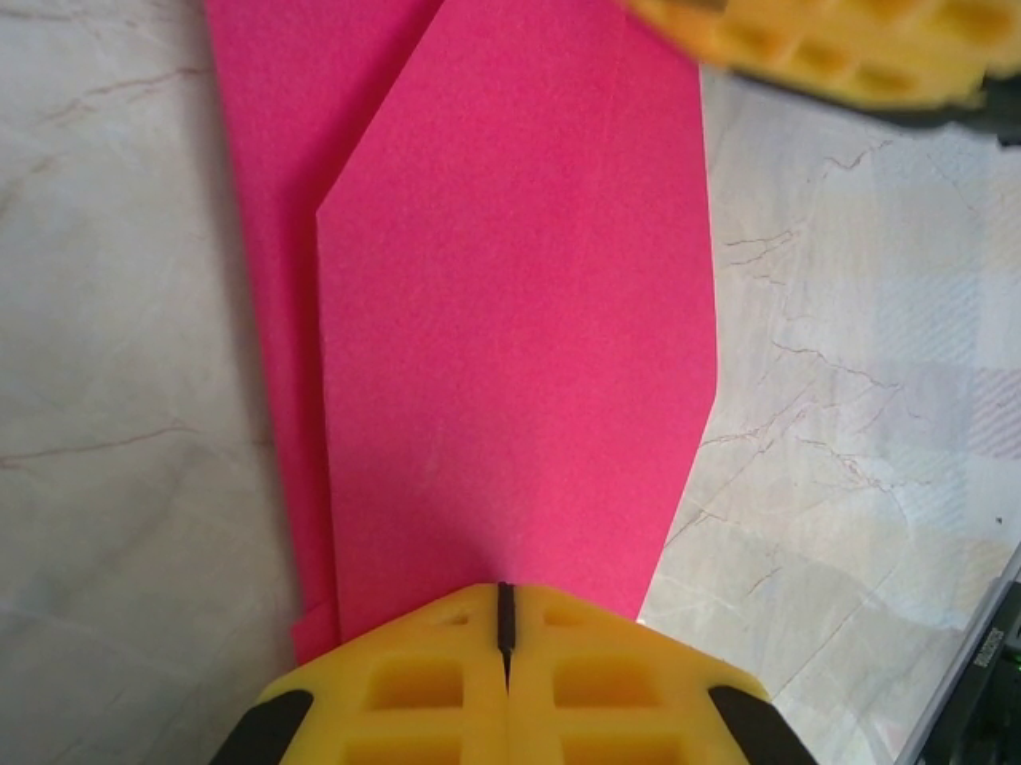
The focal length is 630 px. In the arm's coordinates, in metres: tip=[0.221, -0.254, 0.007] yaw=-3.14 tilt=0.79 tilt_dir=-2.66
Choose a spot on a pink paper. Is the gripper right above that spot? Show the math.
Pink paper: pixel (516, 270)
Going straight down, the gripper lands at: (501, 618)
Error right in the image ≈ 0.002 m
Error up in the image ≈ 0.051 m
Image right, in the arm's axes = (cos(yaw), sin(yaw)) = (cos(-3.14), sin(-3.14)) = (-1.000, -0.002)
Image up, in the arm's axes = (-sin(yaw), cos(yaw)) = (0.002, -1.000)
Move = error right · image right + error up · image up = 0.002 · (-1.000, -0.002) + 0.051 · (0.002, -1.000) = (-0.002, -0.051) m
New position = tip + move = (0.221, -0.254) + (-0.002, -0.051) = (0.219, -0.305) m
Distance to move = √((-0.002)² + (-0.051)²) = 0.051 m
Lined up (within 0.02 m)? 0.051 ≥ 0.02, so no
